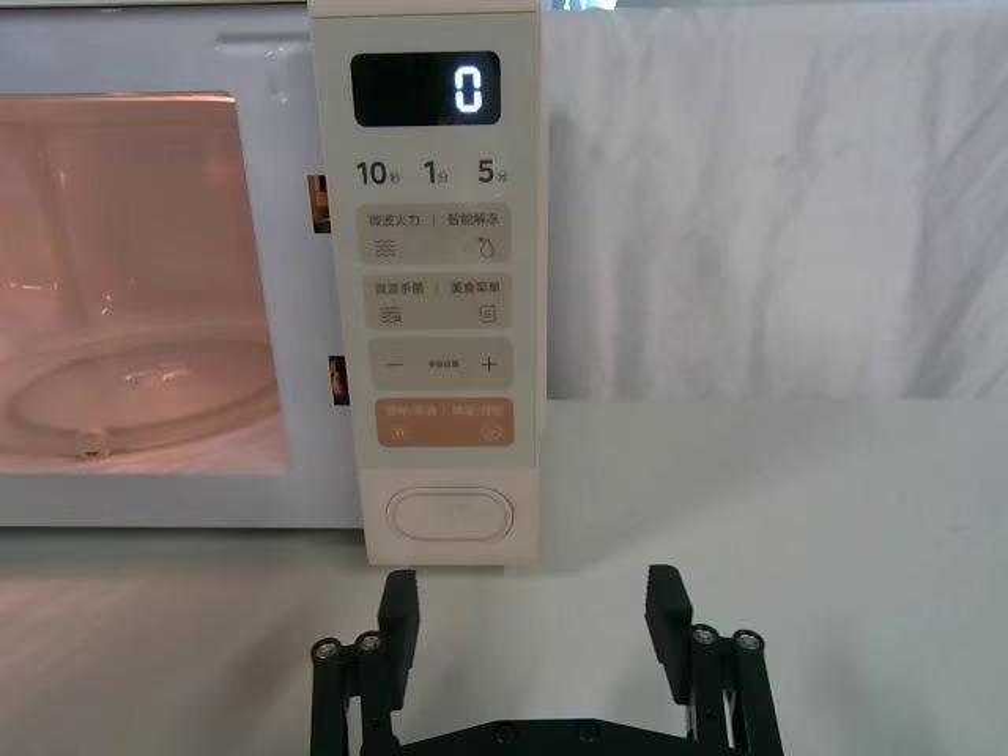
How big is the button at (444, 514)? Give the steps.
True size ≈ 5.7 cm
Opposite edges: (388, 514), (512, 514)
Size in the image = 512 - 388 = 124 px
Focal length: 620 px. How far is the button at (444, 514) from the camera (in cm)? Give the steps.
Distance from the camera = focal length * true size / size in the image = 620 * 5.7 / 124 = 28.5 cm
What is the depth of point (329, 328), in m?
0.252
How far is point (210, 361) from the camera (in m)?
0.455
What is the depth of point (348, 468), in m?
0.288
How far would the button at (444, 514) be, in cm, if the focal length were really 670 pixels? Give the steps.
Distance from the camera = focal length * true size / size in the image = 670 * 5.7 / 124 = 30.8 cm
